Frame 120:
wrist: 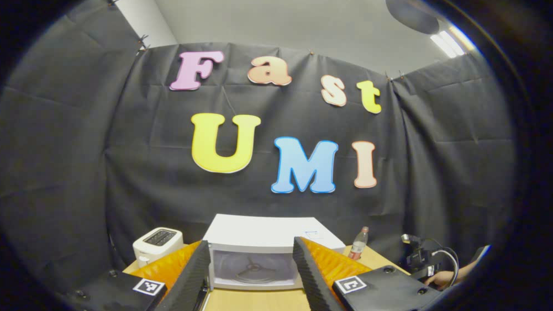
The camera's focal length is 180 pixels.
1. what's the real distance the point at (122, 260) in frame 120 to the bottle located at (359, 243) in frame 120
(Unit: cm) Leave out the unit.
135.2
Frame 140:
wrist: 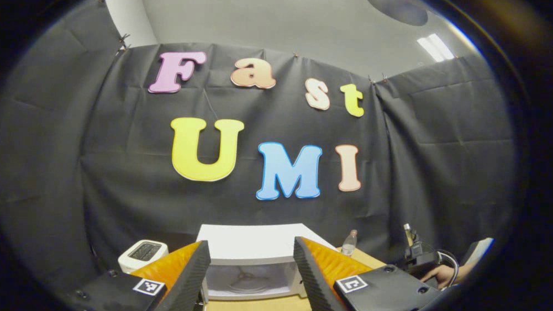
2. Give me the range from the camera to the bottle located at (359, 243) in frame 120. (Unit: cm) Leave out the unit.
65.8
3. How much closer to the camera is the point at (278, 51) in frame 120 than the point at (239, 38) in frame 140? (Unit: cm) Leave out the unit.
86.2
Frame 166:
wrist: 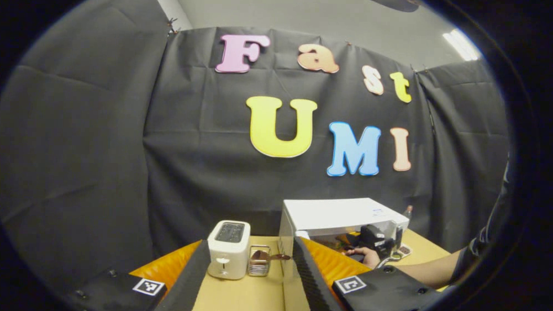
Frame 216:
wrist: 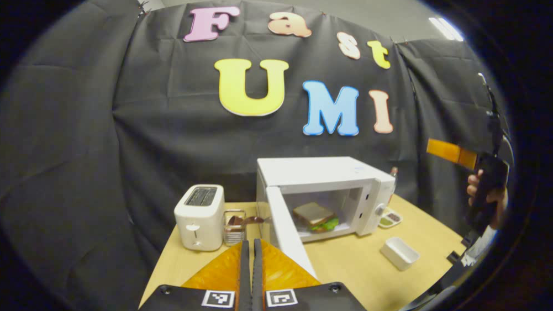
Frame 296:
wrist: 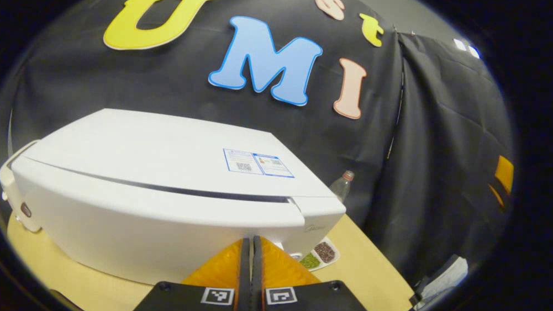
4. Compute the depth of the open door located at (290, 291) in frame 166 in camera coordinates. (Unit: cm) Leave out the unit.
36.6
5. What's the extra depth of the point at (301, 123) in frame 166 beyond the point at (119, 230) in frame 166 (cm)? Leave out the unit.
46.1
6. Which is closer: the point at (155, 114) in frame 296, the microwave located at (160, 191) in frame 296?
microwave located at (160, 191) in frame 296
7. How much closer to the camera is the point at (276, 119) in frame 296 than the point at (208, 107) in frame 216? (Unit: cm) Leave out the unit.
11.5
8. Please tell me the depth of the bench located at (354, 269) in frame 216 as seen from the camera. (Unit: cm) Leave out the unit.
40.2
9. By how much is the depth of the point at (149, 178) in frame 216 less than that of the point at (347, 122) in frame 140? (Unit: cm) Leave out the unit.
43.6
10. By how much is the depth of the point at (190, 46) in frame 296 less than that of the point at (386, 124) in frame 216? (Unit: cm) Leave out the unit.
62.9
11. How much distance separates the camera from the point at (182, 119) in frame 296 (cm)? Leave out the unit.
29.8
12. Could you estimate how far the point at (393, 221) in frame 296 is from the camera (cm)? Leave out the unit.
74.1
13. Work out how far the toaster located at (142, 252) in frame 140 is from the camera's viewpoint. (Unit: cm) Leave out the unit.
38.8
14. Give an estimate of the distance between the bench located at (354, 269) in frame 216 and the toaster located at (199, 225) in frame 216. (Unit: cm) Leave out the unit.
50.4
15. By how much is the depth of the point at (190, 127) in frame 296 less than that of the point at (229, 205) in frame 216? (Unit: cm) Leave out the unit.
50.6
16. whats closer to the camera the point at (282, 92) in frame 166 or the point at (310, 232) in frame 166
point at (310, 232) in frame 166
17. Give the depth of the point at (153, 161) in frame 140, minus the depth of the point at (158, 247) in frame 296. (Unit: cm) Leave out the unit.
55.2
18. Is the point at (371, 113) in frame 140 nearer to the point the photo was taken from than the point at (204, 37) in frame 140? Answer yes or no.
Yes.
